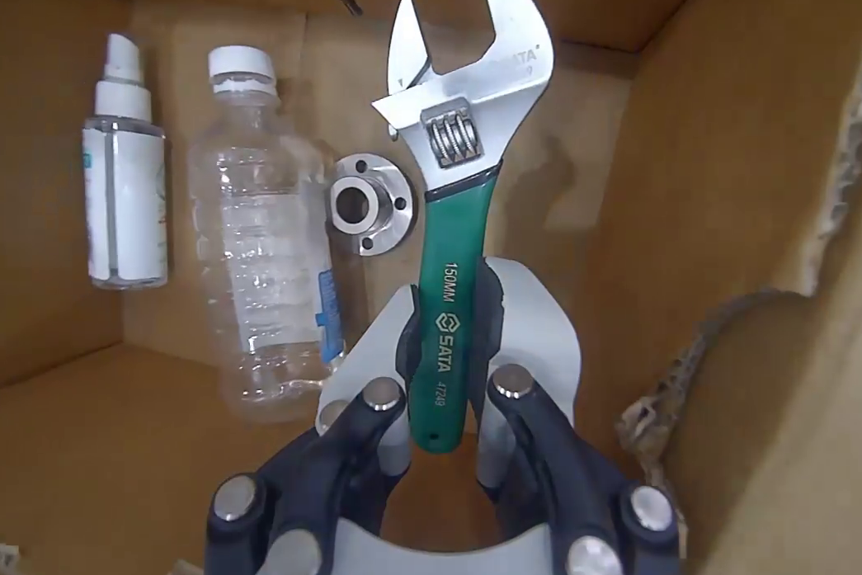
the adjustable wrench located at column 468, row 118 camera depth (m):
0.096
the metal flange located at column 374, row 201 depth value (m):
0.203
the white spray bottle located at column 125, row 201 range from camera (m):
0.215
